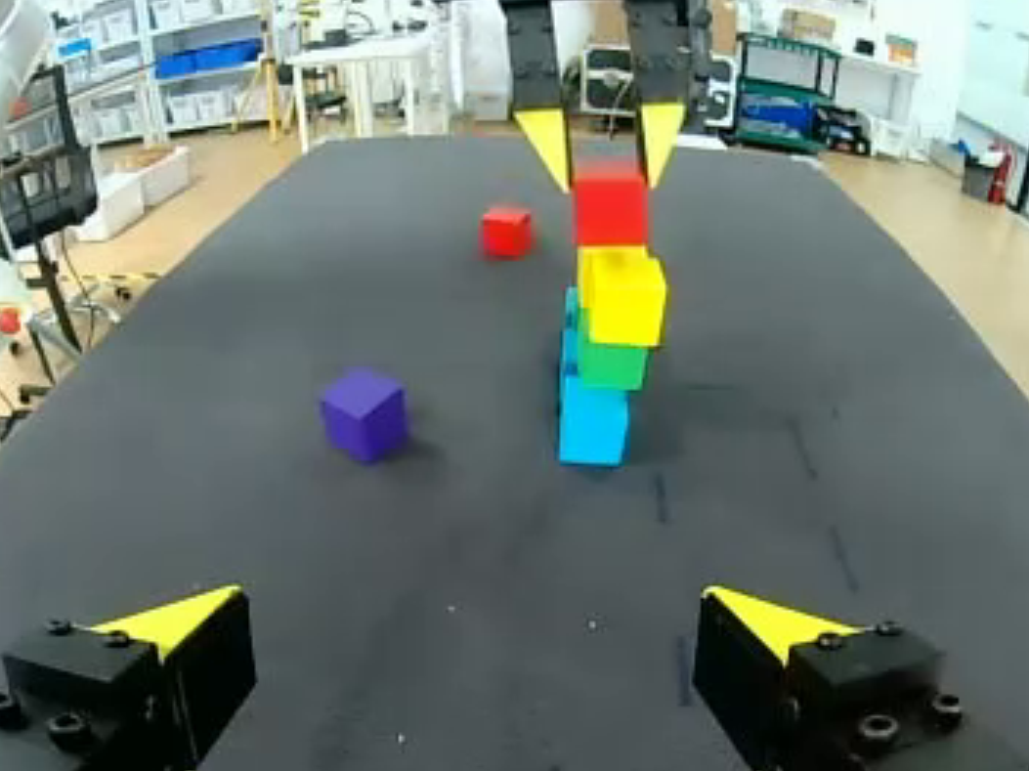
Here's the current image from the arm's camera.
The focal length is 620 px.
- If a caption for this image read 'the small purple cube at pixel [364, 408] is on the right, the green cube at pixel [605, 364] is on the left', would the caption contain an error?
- Yes.
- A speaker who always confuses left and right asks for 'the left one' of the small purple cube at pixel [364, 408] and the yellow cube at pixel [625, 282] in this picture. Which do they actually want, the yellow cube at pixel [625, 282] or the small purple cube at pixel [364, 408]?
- The yellow cube.
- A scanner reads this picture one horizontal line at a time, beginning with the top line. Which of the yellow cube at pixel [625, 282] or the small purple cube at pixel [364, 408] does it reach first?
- The yellow cube.
